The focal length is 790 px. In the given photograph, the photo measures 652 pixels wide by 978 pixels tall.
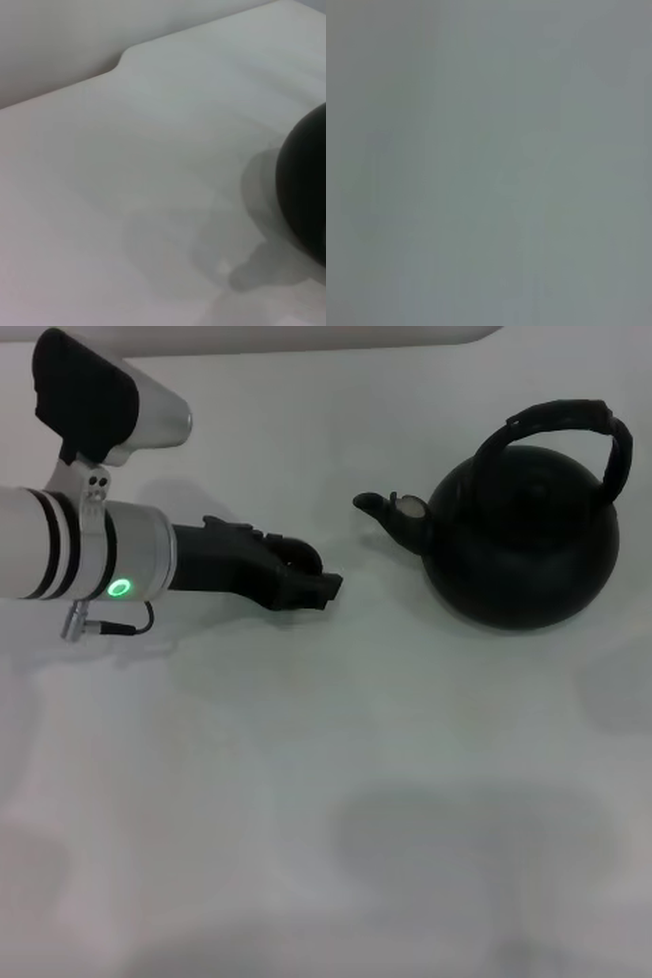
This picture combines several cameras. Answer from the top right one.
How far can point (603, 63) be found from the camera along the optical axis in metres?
0.409

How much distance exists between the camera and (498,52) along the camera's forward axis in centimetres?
42.6

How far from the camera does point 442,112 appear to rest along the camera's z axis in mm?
438

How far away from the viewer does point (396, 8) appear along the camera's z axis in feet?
1.457

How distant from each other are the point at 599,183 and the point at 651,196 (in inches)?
1.08

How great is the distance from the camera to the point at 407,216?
0.447 meters

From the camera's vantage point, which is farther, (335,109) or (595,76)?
(335,109)

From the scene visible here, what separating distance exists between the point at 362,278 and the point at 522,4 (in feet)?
0.590

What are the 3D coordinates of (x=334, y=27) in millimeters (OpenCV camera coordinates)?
(-88, -77, 457)

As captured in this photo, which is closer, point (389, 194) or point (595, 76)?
point (595, 76)

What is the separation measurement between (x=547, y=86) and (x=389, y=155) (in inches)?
3.91

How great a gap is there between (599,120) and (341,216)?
0.529 feet

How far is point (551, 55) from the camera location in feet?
1.368

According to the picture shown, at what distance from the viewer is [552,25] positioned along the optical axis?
41.6cm

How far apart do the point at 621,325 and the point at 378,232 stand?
146mm

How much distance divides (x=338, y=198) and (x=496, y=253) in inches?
3.95

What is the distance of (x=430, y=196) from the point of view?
0.442 m

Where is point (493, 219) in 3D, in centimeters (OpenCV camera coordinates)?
(0.3, 3.1, 43.2)

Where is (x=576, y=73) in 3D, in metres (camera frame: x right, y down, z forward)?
(0.046, -0.046, 0.413)

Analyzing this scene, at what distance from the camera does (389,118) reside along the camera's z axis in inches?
17.64
